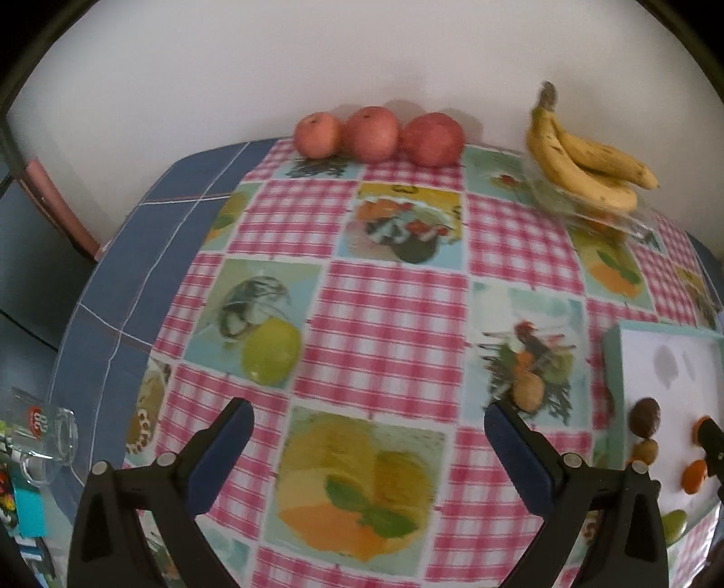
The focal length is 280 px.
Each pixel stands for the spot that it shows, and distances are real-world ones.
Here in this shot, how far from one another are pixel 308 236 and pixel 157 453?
24.8 centimetres

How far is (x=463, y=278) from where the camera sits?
216 mm

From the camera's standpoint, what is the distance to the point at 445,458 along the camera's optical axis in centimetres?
16.2

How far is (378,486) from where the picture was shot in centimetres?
15.7

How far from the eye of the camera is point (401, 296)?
0.22 meters

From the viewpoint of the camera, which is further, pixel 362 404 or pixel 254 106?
pixel 254 106

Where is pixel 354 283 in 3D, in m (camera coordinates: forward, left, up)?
(0.226, 0.010, 0.028)

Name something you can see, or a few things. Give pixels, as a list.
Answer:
- tray [615,362]
- glass mug [45,438]

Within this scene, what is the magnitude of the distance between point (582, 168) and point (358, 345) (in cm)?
30.9

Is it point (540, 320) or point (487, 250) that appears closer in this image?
point (540, 320)

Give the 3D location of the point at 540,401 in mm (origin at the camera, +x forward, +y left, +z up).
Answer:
(170, -128, -62)

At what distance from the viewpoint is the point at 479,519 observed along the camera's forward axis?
139mm

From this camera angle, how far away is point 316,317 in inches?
8.51

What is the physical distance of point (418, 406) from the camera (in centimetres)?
18.0

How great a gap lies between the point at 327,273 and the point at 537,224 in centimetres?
22.1

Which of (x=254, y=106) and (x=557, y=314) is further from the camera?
(x=254, y=106)

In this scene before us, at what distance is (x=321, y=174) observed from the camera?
301 millimetres

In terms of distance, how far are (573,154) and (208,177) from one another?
49.5 centimetres
